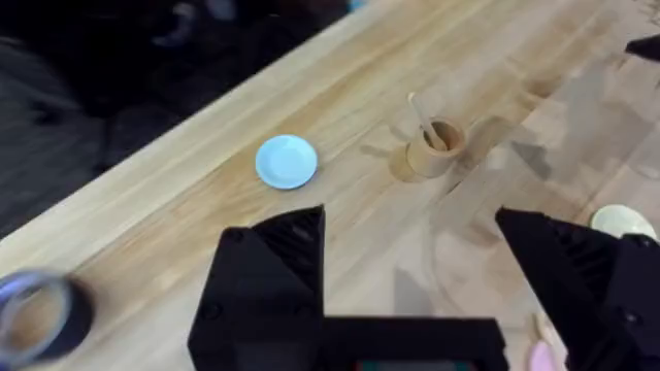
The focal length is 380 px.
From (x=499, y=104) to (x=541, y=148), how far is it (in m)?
0.09

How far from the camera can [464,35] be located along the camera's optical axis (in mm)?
610

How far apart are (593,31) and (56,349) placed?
87.2cm

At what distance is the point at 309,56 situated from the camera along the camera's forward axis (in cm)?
57.8

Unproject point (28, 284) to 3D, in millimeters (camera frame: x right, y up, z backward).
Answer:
(-311, -100, -391)

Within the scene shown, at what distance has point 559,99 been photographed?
565mm

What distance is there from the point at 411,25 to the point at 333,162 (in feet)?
0.94

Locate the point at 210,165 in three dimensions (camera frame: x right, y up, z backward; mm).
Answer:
(-154, 32, -497)

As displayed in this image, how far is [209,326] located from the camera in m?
0.10

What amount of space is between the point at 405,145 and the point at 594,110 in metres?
0.30

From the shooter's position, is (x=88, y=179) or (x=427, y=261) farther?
(x=88, y=179)

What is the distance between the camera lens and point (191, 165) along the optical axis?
1.627 feet

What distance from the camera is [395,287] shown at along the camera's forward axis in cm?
44.4

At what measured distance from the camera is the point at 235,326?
0.10 meters

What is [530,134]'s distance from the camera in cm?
53.7

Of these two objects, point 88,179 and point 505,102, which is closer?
point 505,102

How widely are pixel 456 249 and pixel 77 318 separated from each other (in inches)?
16.94

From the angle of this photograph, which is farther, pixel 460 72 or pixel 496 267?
pixel 460 72

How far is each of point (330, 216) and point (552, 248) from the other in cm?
34.3

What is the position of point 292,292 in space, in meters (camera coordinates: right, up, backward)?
(-0.011, -0.032, -0.116)

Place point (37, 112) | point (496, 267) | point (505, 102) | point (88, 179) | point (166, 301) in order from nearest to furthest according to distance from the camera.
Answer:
point (166, 301), point (496, 267), point (505, 102), point (88, 179), point (37, 112)

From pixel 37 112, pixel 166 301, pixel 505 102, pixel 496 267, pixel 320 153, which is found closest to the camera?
pixel 166 301

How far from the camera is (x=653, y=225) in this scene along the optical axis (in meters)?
0.49
